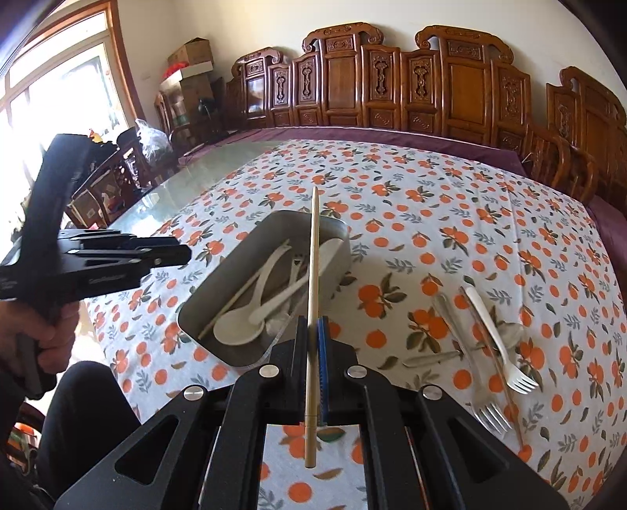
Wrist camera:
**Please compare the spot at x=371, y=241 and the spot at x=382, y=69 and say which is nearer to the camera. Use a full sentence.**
Out of the spot at x=371, y=241 and the spot at x=382, y=69, closest to the camera is the spot at x=371, y=241.

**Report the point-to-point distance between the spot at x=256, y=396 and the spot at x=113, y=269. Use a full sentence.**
The spot at x=113, y=269 lies at a distance from the spot at x=256, y=396 of about 119mm.

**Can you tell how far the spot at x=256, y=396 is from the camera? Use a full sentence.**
The spot at x=256, y=396 sits 66mm from the camera.

